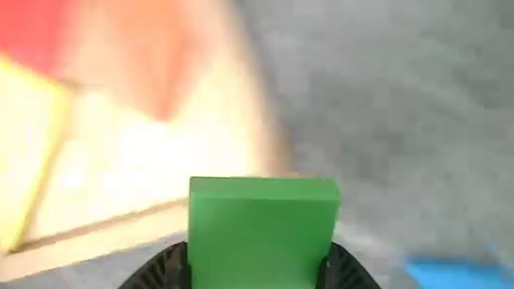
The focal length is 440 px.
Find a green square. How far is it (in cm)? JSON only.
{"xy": [262, 238], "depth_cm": 11.4}
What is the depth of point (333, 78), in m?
0.16
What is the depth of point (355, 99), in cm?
15.9
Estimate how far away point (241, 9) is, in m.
0.15
